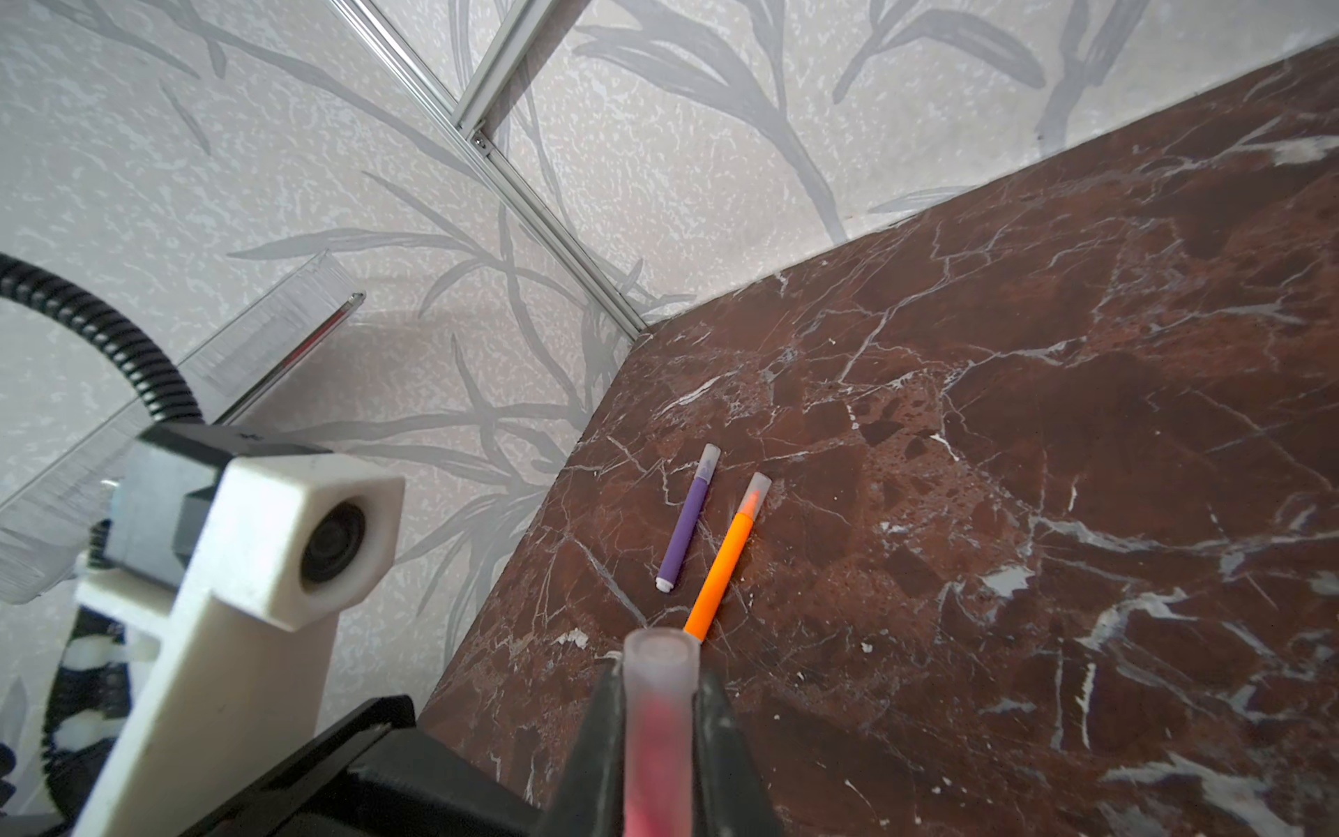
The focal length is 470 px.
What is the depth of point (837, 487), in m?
0.342
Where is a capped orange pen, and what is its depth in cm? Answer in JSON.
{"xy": [724, 558], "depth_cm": 35.7}
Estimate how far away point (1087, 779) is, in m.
0.181
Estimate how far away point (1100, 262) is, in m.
0.311
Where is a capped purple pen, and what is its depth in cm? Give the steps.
Position in the image: (685, 529)
Edge pixels: (662, 592), (715, 446)
Size in pixels = √((715 - 662)² + (592 - 446)²) = 155 px
Physical size ≈ 13.6 cm
Distance from the camera = focal length · physical size / size in pixels = 470 · 13.6 / 155 = 41.2 cm
